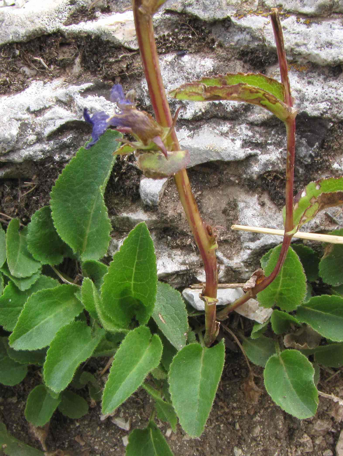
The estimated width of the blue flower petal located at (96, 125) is 0.4 inches.
